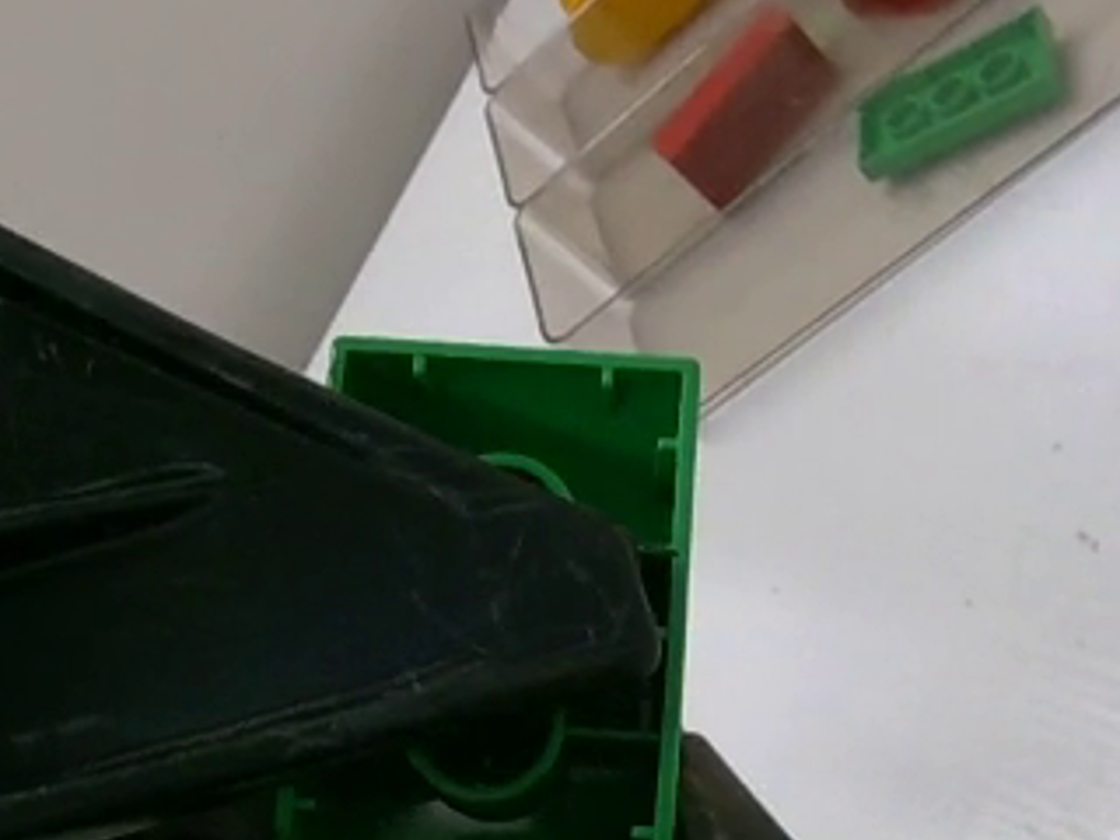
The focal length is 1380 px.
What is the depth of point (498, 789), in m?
0.111
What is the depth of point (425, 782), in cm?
11.4
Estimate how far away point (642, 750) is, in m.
0.114
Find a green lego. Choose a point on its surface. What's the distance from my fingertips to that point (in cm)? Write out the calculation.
Where the fingertips would meet: at (494, 769), depth ≈ 14.9 cm
Green lego: at (995, 78), depth ≈ 42.6 cm
Ahead = object depth − fingertip depth = 42.6 − 14.9 = 27.7 cm
Right of the fingertips ≈ 14.5 cm
Down from the fingertips ≈ -17.9 cm
Straight-line distance = √(ahead² + right² + down²) = √(27.7² + 14.5² + (-17.9)²) = 36.0 cm
